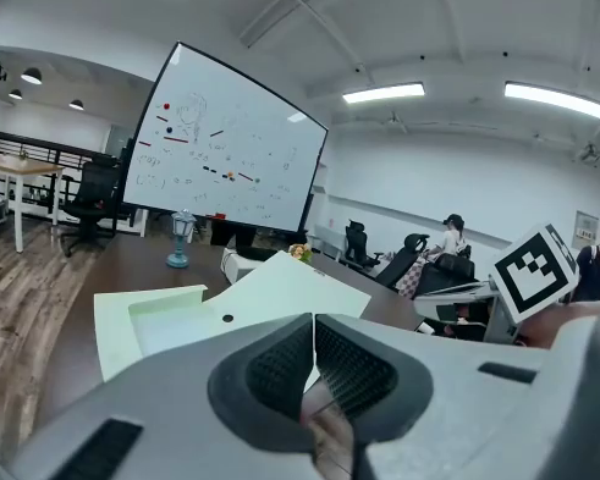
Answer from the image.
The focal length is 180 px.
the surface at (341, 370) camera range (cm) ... 8
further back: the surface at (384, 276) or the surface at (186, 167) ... surface at (384, 276)
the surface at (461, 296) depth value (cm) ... 16
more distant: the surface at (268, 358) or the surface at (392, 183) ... surface at (392, 183)
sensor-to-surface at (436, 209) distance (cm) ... 264
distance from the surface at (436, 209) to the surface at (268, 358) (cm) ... 352
